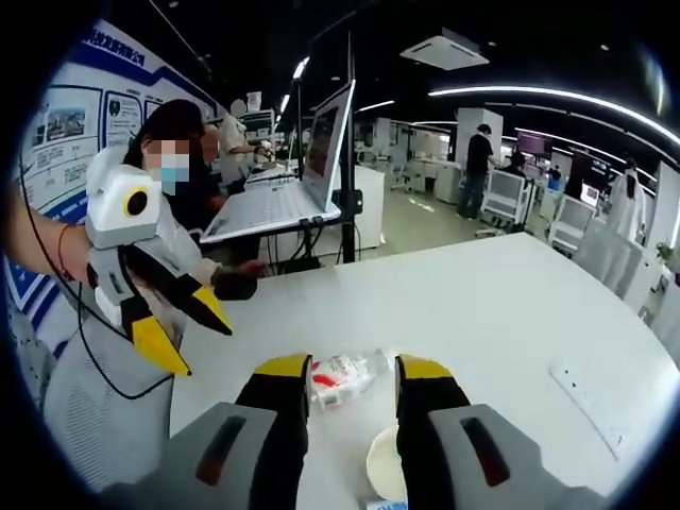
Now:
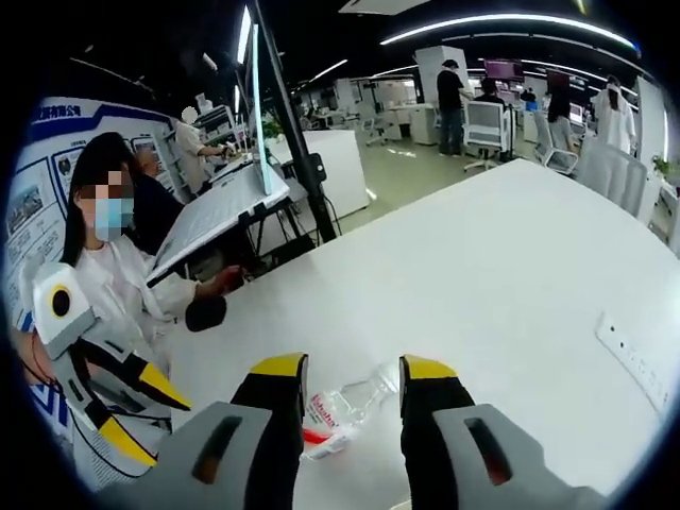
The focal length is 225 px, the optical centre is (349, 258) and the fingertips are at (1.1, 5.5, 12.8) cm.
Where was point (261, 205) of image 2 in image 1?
[320, 218]
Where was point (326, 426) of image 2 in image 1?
[340, 374]
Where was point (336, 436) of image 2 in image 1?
[345, 384]
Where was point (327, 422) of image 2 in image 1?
[342, 371]
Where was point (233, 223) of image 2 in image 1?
[293, 224]
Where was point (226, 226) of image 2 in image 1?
[288, 224]
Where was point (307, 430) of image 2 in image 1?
[321, 374]
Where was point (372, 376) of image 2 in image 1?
[374, 354]
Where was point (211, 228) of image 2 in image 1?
[274, 222]
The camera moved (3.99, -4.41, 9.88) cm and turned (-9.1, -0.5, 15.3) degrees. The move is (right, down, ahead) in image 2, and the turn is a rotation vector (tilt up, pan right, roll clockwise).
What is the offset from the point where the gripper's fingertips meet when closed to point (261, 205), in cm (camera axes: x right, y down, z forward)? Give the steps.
Match in image 1: (320, 218)
Lens distortion: too large to triangulate
Estimated depth: about 26.9 cm
Right of the camera: about -11.4 cm
Down from the camera: about -6.9 cm
Offset = (right, down, depth) - fingertips = (-11.4, -6.9, 26.9) - (1.1, 5.5, 12.8) = (-12.5, -12.4, 14.1) cm
Is that point where the fingertips would close? no
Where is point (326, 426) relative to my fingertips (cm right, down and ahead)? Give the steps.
Match in image 1: (340, 374)
Lens distortion: too large to triangulate
Estimated depth: about 14.1 cm
Right of the camera: about -1.8 cm
Down from the camera: about 13.3 cm
Offset = (right, down, depth) - fingertips = (-1.8, 13.3, 14.1) - (1.1, 5.5, 12.8) = (-2.9, 7.8, 1.3) cm
Is that point where the fingertips would close? no
